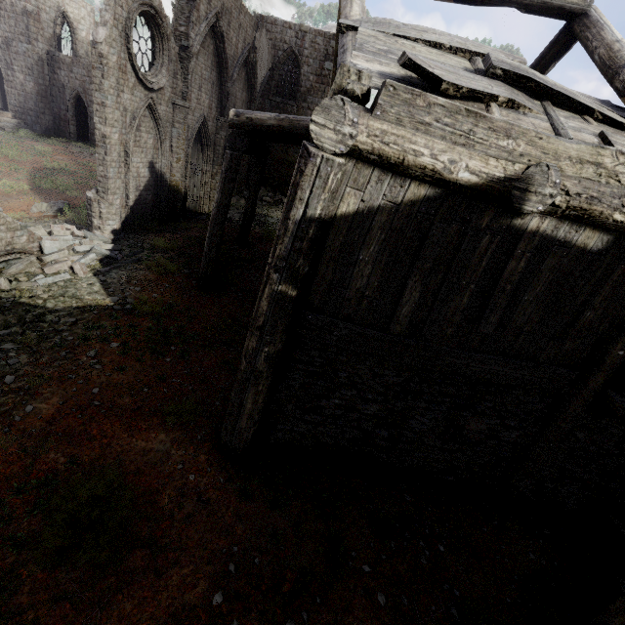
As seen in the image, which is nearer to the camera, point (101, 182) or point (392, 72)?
point (392, 72)

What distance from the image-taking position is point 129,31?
9289 mm

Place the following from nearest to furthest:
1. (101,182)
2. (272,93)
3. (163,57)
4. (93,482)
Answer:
1. (93,482)
2. (101,182)
3. (163,57)
4. (272,93)

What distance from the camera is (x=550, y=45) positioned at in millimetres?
6965

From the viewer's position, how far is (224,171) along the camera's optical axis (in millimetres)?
8047

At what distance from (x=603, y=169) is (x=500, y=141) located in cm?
132

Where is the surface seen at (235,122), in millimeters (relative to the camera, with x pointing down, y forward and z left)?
(-4580, 7535, 1848)

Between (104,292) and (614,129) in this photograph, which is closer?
(614,129)

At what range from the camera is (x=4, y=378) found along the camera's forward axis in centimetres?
533

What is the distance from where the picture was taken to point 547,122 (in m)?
3.97

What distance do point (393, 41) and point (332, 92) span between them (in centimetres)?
177

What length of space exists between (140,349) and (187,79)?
11.7m

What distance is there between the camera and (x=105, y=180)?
406 inches

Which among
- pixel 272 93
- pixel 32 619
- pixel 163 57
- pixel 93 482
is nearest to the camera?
pixel 32 619

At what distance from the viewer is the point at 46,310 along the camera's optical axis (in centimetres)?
693

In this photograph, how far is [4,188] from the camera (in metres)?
14.2

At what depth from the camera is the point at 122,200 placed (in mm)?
11180

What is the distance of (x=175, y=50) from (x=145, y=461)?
551 inches

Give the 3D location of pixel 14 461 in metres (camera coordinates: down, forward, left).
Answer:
(2.06, 4.33, 4.14)

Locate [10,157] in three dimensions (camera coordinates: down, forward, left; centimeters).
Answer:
(-867, 1750, 1693)

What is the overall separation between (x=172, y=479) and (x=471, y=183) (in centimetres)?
573

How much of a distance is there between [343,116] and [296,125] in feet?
15.7

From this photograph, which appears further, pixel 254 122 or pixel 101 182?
pixel 101 182
